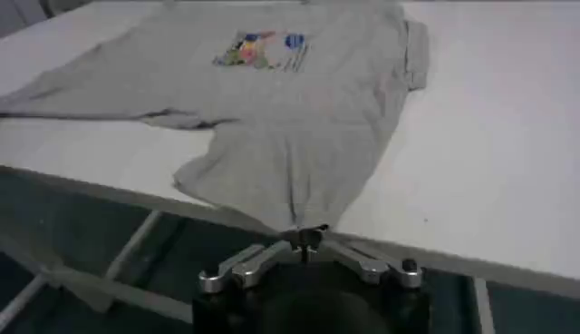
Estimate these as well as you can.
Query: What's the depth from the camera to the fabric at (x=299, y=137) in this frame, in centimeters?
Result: Depth: 31.2 cm.
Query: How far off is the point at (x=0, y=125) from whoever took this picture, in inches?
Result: 15.6 in or so.
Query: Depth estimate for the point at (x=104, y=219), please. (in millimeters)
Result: Somewhere near 1169 mm.
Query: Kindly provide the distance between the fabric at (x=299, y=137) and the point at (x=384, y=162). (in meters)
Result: Estimated: 0.089 m.
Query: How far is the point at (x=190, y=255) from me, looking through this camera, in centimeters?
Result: Roughly 101.4 cm from the viewpoint.
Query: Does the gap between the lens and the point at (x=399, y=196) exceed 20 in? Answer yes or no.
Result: no
